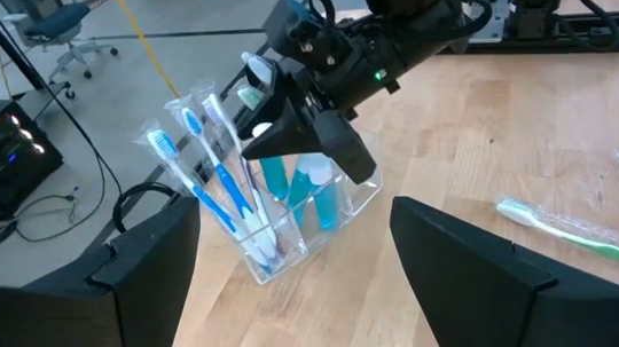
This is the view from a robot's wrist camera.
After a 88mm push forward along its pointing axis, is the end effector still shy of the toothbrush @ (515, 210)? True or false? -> true
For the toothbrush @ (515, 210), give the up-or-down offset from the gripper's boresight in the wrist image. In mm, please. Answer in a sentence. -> The up/down offset of the toothbrush @ (515, 210) from the tool axis, in the tool frame, is 126mm down.
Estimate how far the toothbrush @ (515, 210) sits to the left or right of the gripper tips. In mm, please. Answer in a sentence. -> To be in line with the toothbrush @ (515, 210), the fingertips should slide 236mm to the right.
